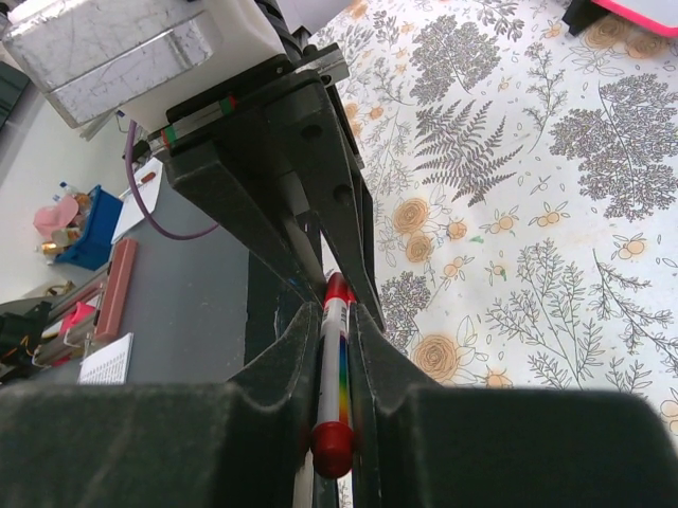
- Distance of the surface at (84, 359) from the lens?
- 76.3cm
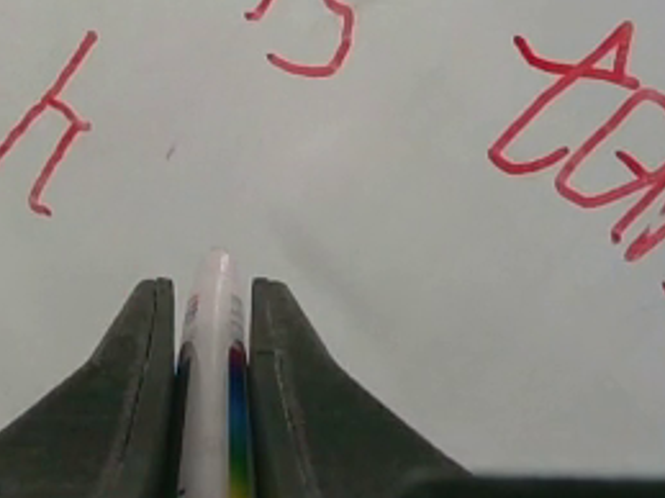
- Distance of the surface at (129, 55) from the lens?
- 23.7cm
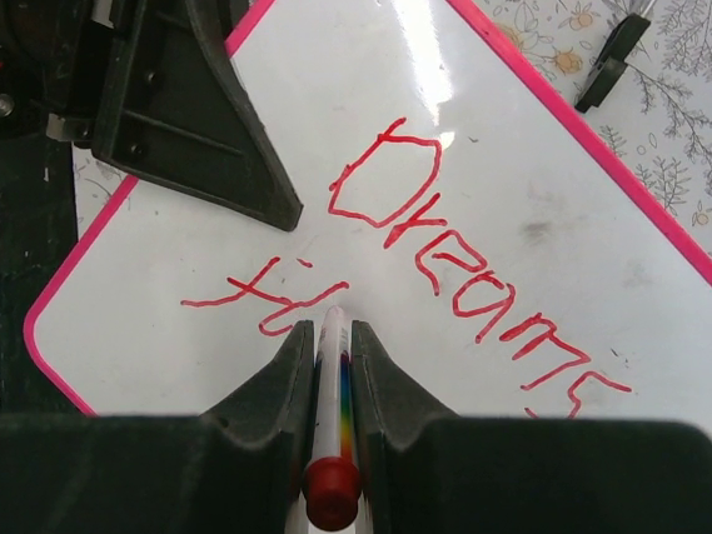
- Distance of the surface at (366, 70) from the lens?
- 18.8cm
